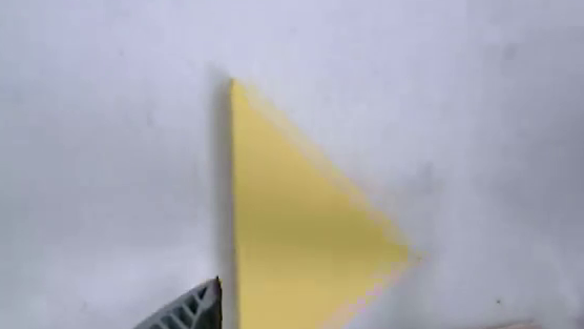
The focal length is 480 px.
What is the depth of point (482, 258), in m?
0.134
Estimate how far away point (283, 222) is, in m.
0.131
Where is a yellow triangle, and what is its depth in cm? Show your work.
Position in the image: (295, 238)
Edges: (233, 237), (397, 228)
Span in the image = sqrt((397 - 233)^2 + (237 - 228)^2) = 164 px
True span: about 4.5 cm
Depth = focal length * true span / span in the image = 480 * 4.5 / 164 = 13.2 cm
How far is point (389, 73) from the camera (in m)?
0.113
